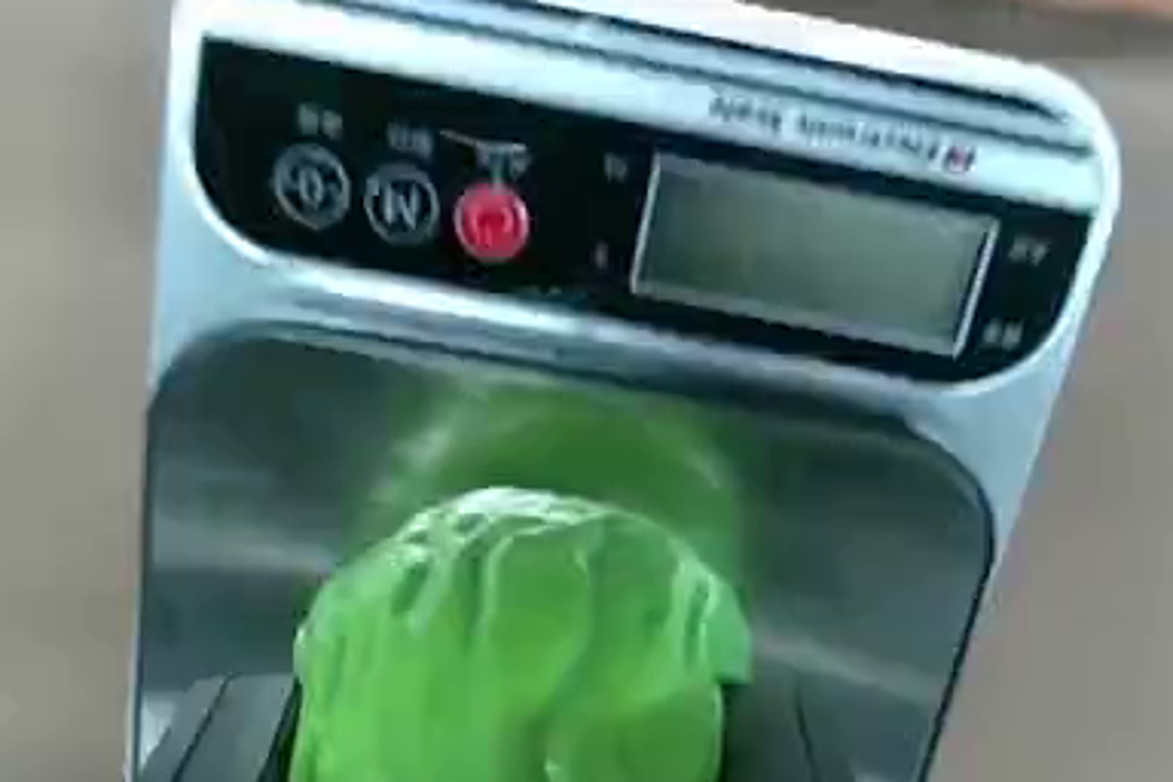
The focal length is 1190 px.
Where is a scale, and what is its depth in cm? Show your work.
Position in the image: (725, 267)
Edge pixels: (154, 335), (1045, 422)
Apparent size = √((1045 − 154)² + (422 − 335)²) = 895 px
Actual size ≈ 14.7 cm
Depth = focal length × actual size / apparent size = 1190 × 14.7 / 895 = 19.5 cm
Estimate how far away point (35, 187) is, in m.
0.206
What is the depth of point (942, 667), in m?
0.201
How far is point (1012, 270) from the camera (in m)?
0.185
